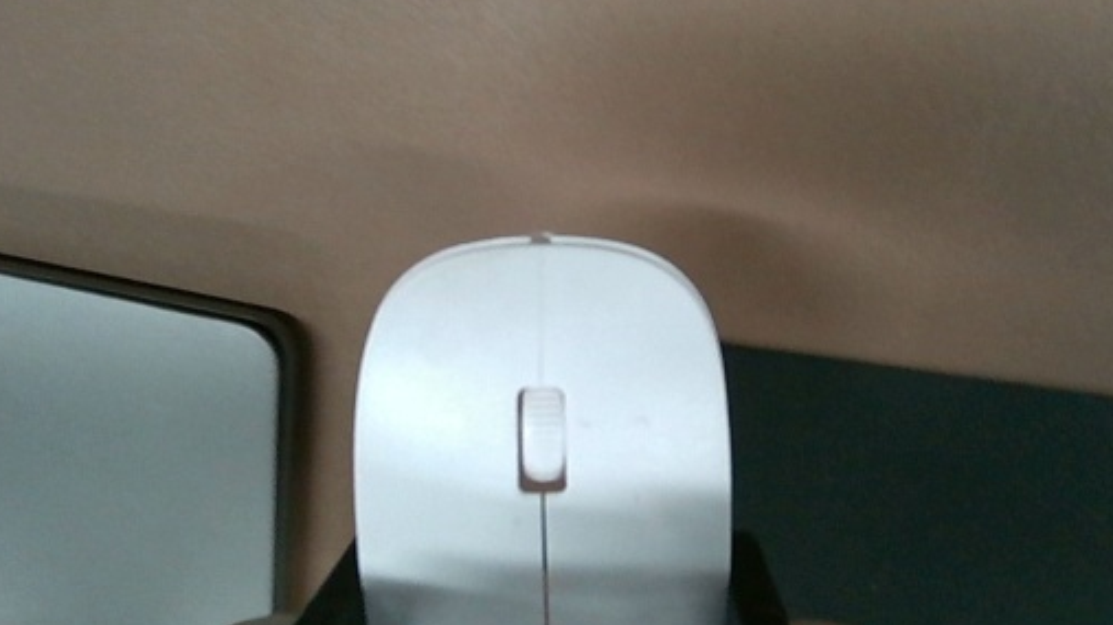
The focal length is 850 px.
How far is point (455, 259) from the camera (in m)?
0.126
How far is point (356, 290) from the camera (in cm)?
20.8
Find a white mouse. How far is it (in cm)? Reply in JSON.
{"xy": [541, 466], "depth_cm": 12.4}
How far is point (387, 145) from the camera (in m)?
0.196
